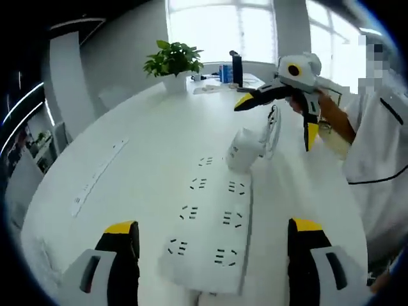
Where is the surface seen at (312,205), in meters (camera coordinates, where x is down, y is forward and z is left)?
(0.077, 0.145, -0.163)

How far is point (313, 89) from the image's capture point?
17.6 cm

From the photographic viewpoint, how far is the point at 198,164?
0.248m

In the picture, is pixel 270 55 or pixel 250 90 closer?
pixel 250 90

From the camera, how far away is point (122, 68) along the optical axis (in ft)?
5.612

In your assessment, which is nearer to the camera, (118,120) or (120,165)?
(120,165)

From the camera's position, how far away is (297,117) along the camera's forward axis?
37.1 cm

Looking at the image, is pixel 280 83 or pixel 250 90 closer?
pixel 280 83

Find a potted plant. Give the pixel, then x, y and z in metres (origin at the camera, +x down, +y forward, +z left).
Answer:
(173, 63), at (-0.490, 0.615, 0.171)

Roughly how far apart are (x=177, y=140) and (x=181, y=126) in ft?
0.237

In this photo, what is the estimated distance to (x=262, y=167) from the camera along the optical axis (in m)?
0.222

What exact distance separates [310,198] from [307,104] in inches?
6.54

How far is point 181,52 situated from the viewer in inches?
23.64

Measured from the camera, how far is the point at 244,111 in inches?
16.53

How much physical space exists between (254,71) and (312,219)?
7.648 feet

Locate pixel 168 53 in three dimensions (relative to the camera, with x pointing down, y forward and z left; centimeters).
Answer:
(-54.8, 58.1, 19.7)

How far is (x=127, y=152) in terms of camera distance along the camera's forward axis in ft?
1.030

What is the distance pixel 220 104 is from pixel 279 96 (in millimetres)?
292
